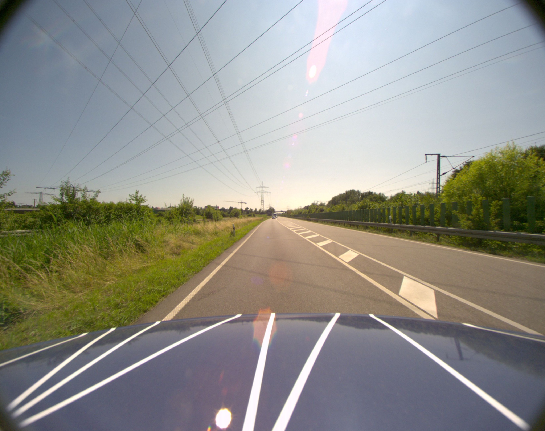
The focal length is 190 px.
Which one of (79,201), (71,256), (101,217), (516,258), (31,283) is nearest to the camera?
(31,283)

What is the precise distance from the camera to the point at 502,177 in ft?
30.4

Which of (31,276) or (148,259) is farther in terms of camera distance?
(148,259)

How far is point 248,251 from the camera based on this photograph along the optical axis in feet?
29.9

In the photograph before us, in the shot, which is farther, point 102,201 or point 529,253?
point 102,201

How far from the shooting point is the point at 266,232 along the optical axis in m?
18.6

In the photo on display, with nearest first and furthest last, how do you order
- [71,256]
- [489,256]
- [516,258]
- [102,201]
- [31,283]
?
1. [31,283]
2. [71,256]
3. [516,258]
4. [489,256]
5. [102,201]

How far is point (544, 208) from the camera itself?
814 cm

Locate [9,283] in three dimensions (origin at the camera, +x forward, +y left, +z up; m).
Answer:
(3.57, 4.93, -1.22)

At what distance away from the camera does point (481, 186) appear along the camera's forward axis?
1010 centimetres

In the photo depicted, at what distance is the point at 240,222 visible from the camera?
3096 centimetres

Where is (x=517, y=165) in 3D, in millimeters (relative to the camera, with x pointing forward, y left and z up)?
(9085, -11573, 2470)

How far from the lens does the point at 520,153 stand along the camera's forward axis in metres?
9.04

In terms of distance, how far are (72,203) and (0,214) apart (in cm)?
344

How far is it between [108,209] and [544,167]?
1094 inches

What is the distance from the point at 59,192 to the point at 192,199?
19.3m

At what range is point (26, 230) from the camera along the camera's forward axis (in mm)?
11189

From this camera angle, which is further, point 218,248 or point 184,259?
point 218,248

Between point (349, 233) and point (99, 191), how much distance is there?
68.7ft

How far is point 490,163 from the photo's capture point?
33.2 ft

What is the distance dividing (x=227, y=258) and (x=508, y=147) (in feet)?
47.4

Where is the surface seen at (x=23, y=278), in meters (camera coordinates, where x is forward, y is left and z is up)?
(4.38, 5.73, -1.40)

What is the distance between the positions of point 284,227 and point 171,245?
15635 millimetres
